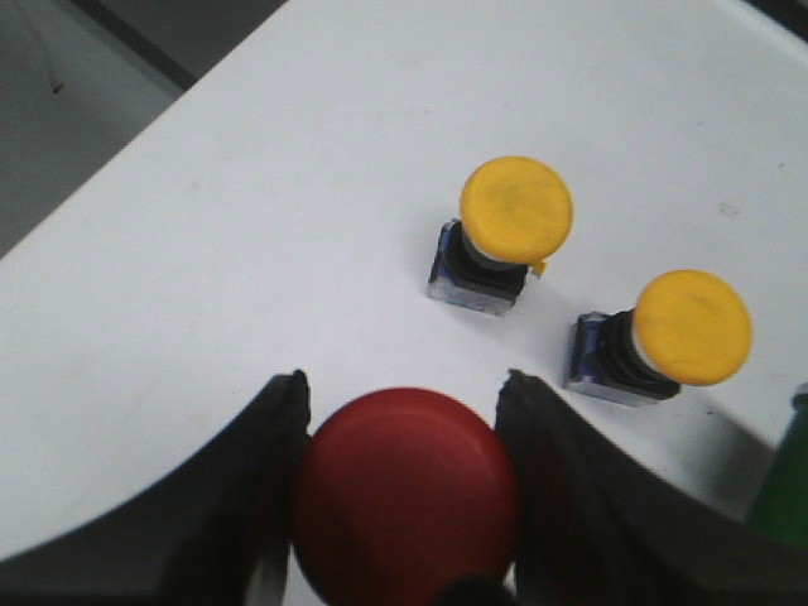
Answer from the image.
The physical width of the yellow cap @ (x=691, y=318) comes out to 3.7 cm.
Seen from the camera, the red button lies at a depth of 9.8 cm.
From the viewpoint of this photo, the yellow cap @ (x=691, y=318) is 19.9 cm away.
